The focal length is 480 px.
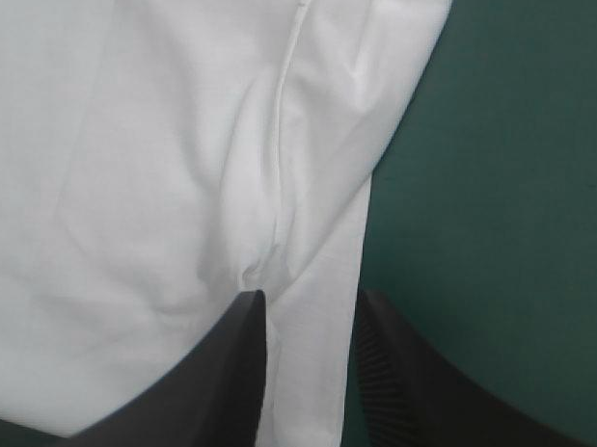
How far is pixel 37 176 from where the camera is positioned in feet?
0.79

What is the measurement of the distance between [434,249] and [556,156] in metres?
0.07

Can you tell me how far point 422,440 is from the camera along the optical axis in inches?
2.49

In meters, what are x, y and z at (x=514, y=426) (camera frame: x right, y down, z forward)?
(0.029, 0.027, 0.066)

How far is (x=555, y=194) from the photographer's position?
0.686 feet

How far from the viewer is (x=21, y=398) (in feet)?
0.77

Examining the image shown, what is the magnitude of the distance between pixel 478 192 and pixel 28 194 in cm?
21.6

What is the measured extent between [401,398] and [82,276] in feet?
0.65

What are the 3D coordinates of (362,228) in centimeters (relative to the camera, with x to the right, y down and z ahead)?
(2.9, 0.2, 21.6)

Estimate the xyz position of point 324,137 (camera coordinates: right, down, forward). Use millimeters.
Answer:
(12, -39, 213)

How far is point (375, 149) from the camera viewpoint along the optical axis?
212 mm

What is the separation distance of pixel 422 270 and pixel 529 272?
0.04 m

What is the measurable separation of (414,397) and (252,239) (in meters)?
0.14

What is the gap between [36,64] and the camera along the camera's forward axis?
0.24 metres

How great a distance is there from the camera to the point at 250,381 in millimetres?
100

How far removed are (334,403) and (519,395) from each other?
78mm

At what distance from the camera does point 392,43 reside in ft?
0.72

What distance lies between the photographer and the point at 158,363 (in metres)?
0.23
